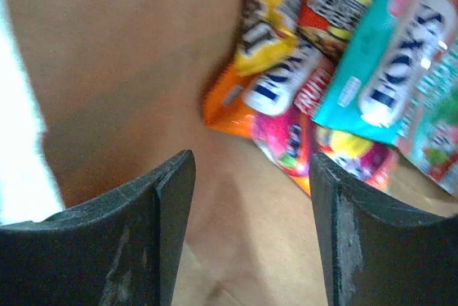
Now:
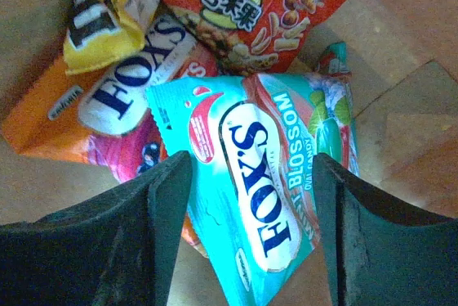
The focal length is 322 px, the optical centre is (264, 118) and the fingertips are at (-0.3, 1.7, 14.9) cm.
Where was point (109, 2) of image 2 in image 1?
[270, 21]
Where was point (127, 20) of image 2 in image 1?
[284, 31]
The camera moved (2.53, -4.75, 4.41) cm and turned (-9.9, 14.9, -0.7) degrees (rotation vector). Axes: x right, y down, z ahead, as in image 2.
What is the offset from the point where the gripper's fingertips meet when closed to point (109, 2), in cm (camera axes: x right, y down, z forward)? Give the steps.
Same point in image 1: (270, 21)
Lens distortion: small
Without the rotation = (270, 21) rotated by (9.9, -14.9, 0.7) degrees = (183, -49)
Shift in x = 183 − 109 = 74 px
Pixels from centre = 183 − 264 = -81 px
Depth = (focal length × move right − pixels from centre × move ahead) ÷ shift = (322 × 2.53 − (-81) × 4.41) ÷ 74 = (814.66 − (-357.21)) ÷ 74 = 1171.87 ÷ 74 = 15.8 cm
Right of the camera = (x − centre x) × depth ÷ focal length = (109 − 264) × 15.8 ÷ 322 = -7.6 cm
Down from the camera = (y − centre y) × depth ÷ focal length = (2 − 118) × 15.8 ÷ 322 = -5.7 cm
From the fingertips = (right, down, depth) − fingertips = (-7.6, -5.7, 15.8) − (-0.3, 1.7, 14.9) = (-7.3, -7.4, 0.9) cm
Is that point where the fingertips would close? no
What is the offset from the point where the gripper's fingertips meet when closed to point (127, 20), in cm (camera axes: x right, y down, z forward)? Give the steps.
Same point in image 1: (284, 31)
Lens distortion: small
Without the rotation = (284, 31) rotated by (9.9, -14.9, 0.7) degrees = (199, -35)
Shift in x = 199 − 127 = 72 px
Pixels from centre = 199 − 264 = -65 px
Depth = (focal length × move right − pixels from centre × move ahead) ÷ shift = (322 × 2.53 − (-65) × 4.41) ÷ 72 = (814.66 − (-286.65)) ÷ 72 = 1101.31 ÷ 72 = 15.3 cm
Right of the camera = (x − centre x) × depth ÷ focal length = (127 − 264) × 15.3 ÷ 322 = -6.5 cm
Down from the camera = (y − centre y) × depth ÷ focal length = (20 − 118) × 15.3 ÷ 322 = -4.7 cm
From the fingertips = (right, down, depth) − fingertips = (-6.5, -4.7, 15.3) − (-0.3, 1.7, 14.9) = (-6.2, -6.4, 0.4) cm
Is that point where the fingertips would close? no
